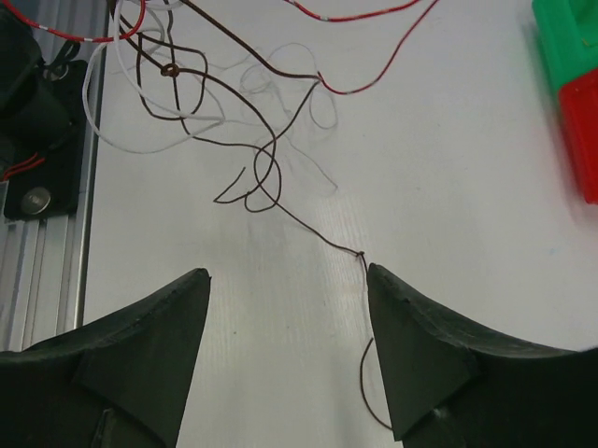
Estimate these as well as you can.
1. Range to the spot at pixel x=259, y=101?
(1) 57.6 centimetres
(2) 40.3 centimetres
(2)
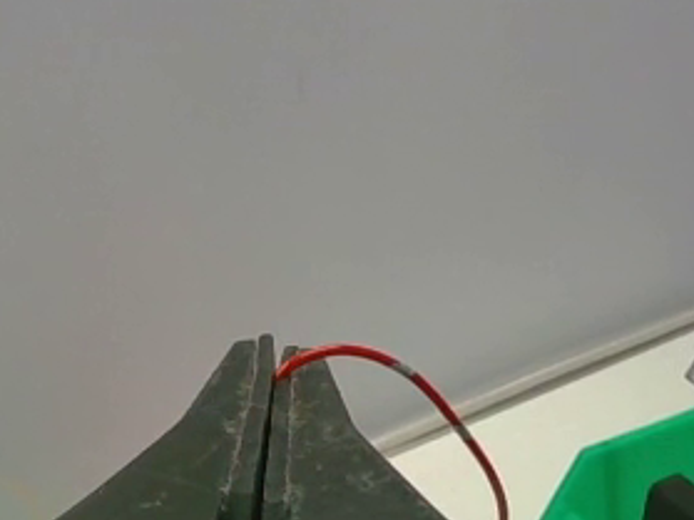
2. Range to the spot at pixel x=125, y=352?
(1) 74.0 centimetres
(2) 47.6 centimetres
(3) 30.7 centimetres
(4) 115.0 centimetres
(1)
